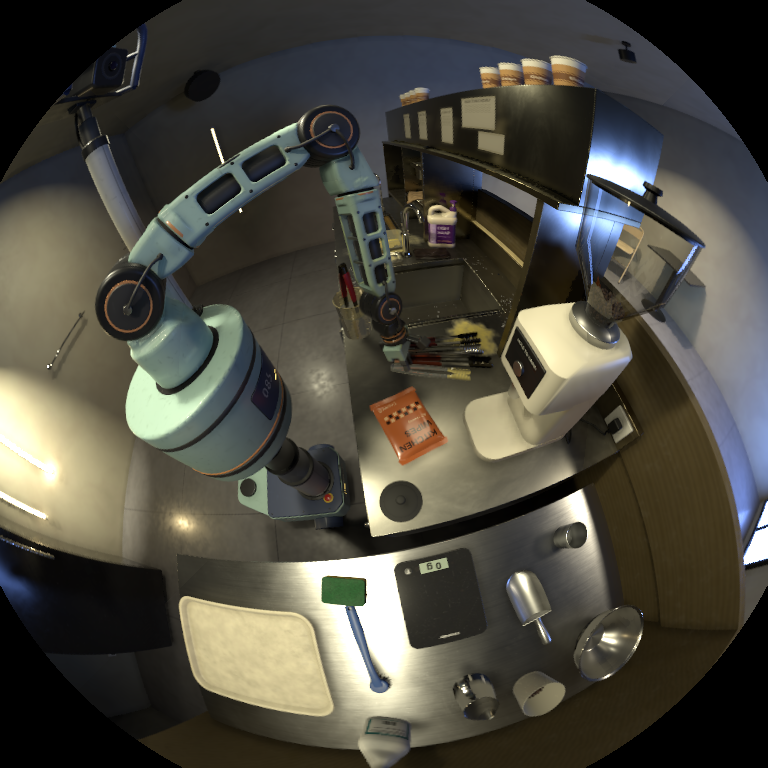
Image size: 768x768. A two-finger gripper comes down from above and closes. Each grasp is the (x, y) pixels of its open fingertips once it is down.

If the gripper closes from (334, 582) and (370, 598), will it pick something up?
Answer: No

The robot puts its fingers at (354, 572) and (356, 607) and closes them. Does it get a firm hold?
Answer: Yes

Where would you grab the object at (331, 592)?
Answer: [[342, 571], [344, 607]]

